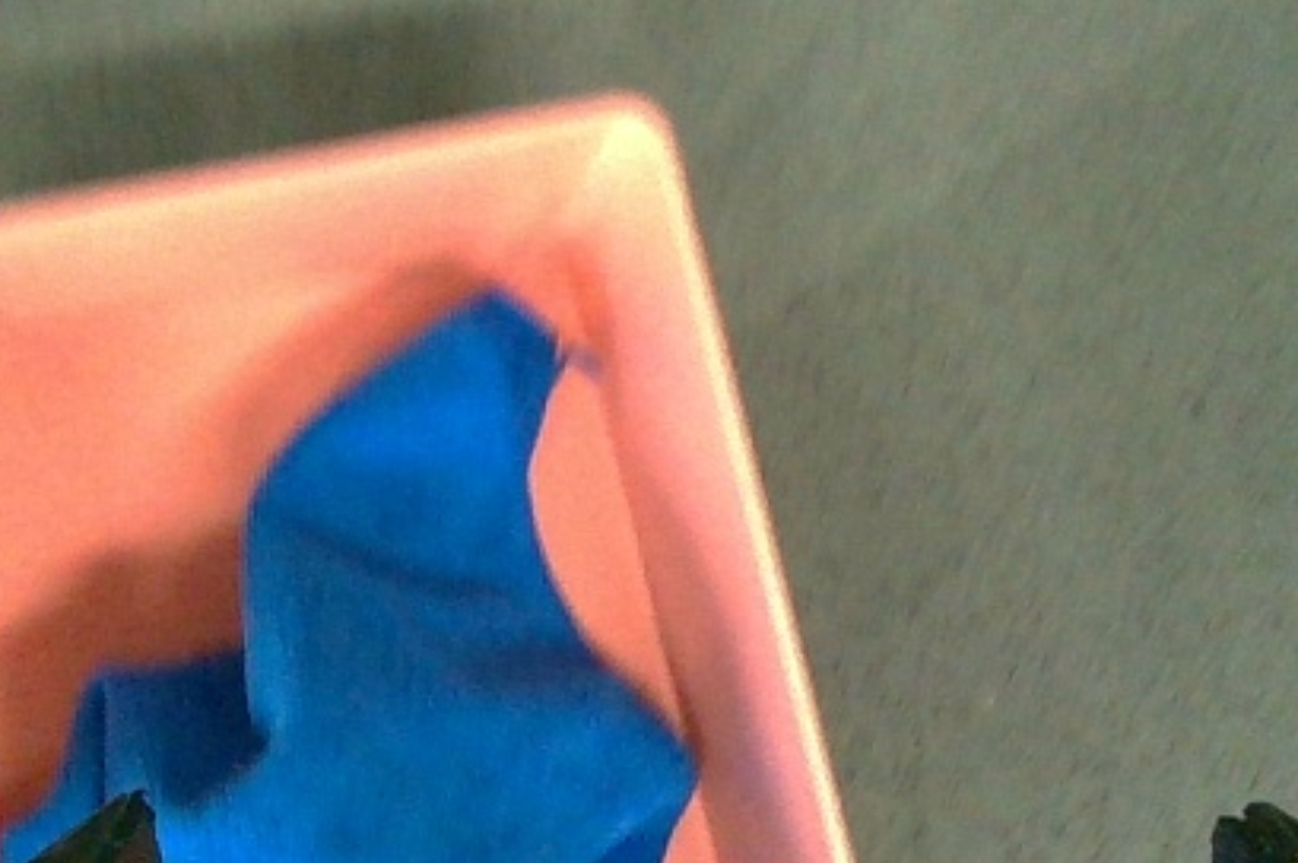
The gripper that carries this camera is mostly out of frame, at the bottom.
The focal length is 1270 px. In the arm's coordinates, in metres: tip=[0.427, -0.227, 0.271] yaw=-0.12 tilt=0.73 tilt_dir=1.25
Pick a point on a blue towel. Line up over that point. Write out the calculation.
Blue towel: at (398, 829)
Where the gripper would land: (435, 808)
Offset right in the image ≈ -0.008 m
Offset up in the image ≈ -0.005 m
Image right, in the arm's axes = (cos(yaw), sin(yaw)) = (cos(-0.12), sin(-0.12)) = (0.993, -0.120)
Image up, in the arm's axes = (-sin(yaw), cos(yaw)) = (0.120, 0.993)
Move = offset right × image right + offset up × image up = -0.008 × (0.993, -0.120) + (-0.005) × (0.120, 0.993) = (-0.009, -0.004) m
New position = tip + move = (0.427, -0.227) + (-0.009, -0.004) = (0.418, -0.231) m
Distance to move = √((-0.009)² + (-0.004)²) = 0.010 m
Already lined up (within 0.02 m)? 0.010 < 0.02, so yes
